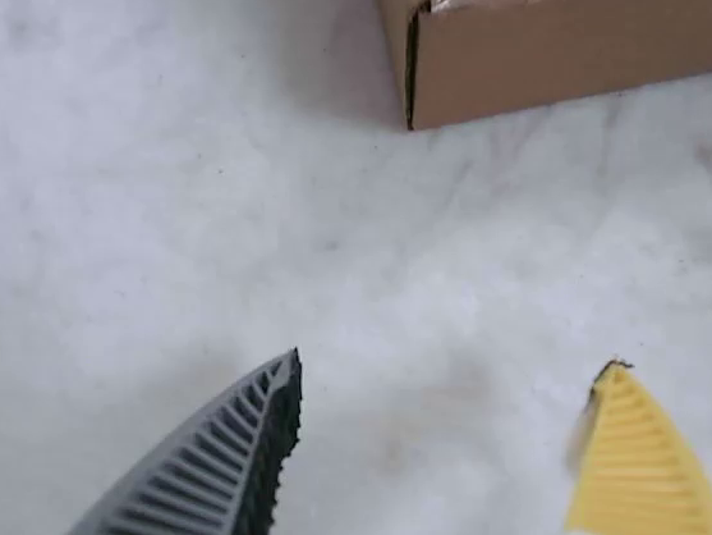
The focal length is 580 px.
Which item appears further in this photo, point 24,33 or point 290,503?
point 24,33

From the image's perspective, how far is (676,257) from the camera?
0.502 feet

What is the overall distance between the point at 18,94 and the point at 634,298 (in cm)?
18.9

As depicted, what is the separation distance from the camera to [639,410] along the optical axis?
10.7 cm

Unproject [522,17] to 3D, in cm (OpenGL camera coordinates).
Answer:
(3.6, 5.4, -12.6)

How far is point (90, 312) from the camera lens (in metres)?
0.158

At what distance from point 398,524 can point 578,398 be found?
53 mm

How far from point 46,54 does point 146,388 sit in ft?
0.369

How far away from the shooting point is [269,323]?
6.05 inches

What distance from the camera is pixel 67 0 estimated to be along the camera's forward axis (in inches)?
7.33

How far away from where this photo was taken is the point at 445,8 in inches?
4.67

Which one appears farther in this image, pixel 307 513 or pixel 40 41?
pixel 40 41

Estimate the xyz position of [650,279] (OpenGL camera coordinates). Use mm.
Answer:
(76, -3, -151)

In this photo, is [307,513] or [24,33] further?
[24,33]

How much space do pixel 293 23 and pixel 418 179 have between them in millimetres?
64

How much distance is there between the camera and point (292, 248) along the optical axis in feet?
0.520

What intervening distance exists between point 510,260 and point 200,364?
0.087 metres

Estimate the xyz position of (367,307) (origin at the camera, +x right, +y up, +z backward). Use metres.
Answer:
(0.003, -0.011, -0.153)

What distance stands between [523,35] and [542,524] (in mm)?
113

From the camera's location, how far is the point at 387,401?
0.147 meters

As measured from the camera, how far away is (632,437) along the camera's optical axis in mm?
102
